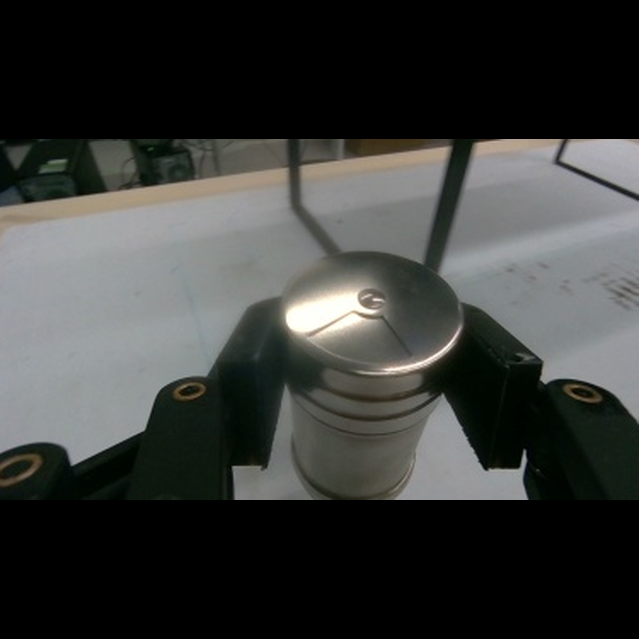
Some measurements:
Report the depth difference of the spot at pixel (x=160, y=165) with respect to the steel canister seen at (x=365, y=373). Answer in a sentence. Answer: The depth gap between the steel canister seen at (x=365, y=373) and the farther spot at pixel (x=160, y=165) is 127.0 cm.
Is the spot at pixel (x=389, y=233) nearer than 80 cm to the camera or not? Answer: Yes
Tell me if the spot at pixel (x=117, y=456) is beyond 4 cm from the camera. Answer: Yes
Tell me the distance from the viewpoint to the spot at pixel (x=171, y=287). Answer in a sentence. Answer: The camera's distance to the spot at pixel (x=171, y=287) comes out to 26.5 cm.
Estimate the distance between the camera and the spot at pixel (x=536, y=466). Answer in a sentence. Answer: The depth of the spot at pixel (x=536, y=466) is 7.1 cm.
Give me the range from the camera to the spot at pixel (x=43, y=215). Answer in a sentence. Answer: The distance between the lens and the spot at pixel (x=43, y=215) is 36.1 cm.
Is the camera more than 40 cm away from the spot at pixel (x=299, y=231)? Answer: No
